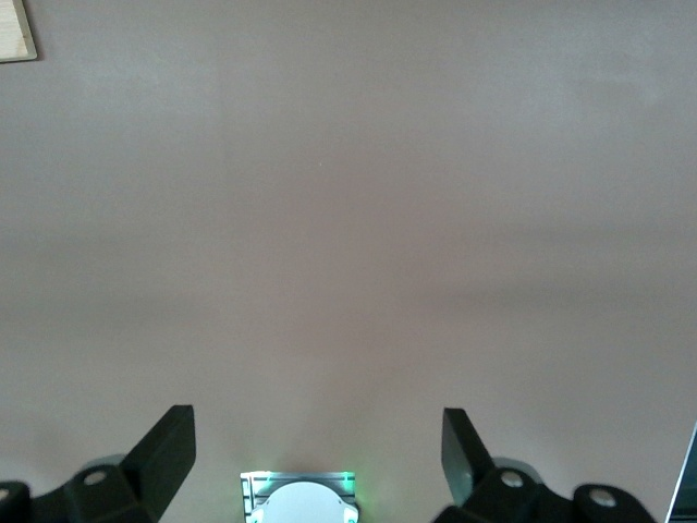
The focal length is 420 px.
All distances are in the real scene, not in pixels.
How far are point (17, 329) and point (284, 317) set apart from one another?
40.9 cm

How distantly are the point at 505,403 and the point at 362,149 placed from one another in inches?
18.44

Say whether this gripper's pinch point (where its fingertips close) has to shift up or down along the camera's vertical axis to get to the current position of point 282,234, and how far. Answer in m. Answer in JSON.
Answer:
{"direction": "up", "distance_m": 0.100}

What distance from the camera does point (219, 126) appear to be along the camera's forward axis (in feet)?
1.815

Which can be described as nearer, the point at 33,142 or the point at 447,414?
the point at 447,414

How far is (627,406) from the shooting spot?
69.5 centimetres

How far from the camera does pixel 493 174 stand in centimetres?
57.8

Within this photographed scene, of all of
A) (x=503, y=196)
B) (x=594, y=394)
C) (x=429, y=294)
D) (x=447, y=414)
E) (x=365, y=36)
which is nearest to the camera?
(x=447, y=414)

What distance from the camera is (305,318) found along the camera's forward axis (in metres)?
0.638

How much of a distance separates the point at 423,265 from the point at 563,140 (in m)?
0.254

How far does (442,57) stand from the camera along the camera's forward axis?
1.745ft

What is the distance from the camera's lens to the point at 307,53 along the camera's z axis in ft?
1.733

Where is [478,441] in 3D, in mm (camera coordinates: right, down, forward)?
(37, 52, 122)

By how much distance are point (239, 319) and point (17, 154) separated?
1.213ft

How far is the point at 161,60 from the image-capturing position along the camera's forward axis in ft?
1.733

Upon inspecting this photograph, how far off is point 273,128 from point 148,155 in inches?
6.84

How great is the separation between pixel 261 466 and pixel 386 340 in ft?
1.042

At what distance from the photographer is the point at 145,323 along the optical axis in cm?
63.7

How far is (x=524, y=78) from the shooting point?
54.1 centimetres

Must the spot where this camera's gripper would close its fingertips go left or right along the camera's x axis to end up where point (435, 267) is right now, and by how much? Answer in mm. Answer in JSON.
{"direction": "right", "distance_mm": 133}

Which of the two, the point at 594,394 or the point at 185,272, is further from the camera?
the point at 594,394

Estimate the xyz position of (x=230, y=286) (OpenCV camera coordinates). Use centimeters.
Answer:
(-17.8, 3.4, 62.1)

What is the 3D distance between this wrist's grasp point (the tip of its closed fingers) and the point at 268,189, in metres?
0.457

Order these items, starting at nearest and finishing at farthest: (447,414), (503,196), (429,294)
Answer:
1. (447,414)
2. (503,196)
3. (429,294)

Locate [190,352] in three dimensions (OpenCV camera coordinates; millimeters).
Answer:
(-250, 139, 653)

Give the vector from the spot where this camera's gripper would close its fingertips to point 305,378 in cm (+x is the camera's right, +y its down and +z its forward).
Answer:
(-6.2, 12.4, 50.6)

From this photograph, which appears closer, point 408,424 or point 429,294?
point 429,294
